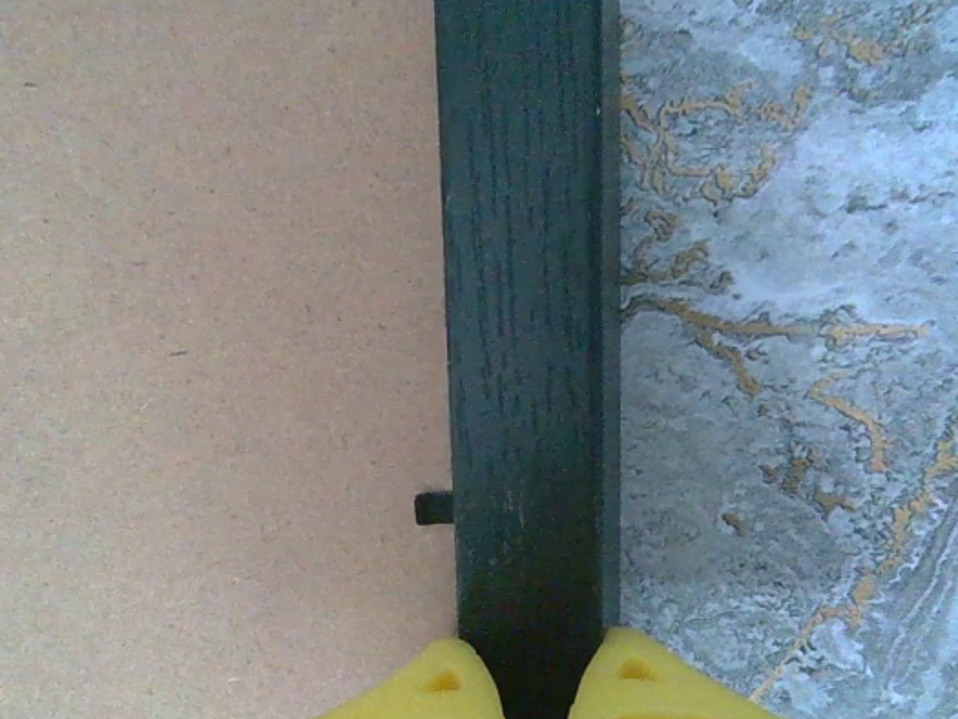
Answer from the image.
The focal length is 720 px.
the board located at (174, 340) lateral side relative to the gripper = left
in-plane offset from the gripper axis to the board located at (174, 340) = left by 6.0 centimetres, then up by 3.1 centimetres
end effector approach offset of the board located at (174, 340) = 4.5 centimetres
